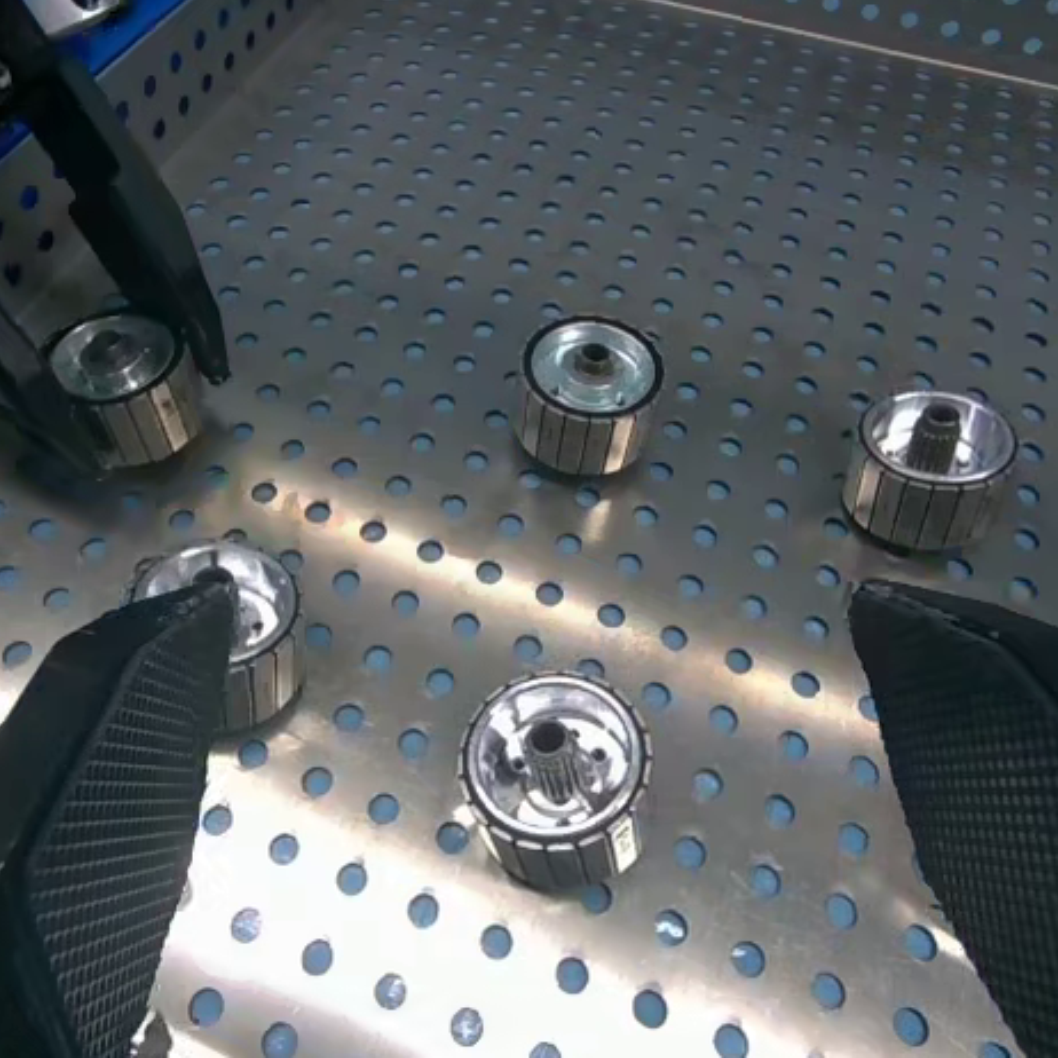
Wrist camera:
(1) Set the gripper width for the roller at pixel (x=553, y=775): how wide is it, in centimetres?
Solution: 3.7 centimetres
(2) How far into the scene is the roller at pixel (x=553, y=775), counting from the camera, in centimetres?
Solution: 18.0 centimetres
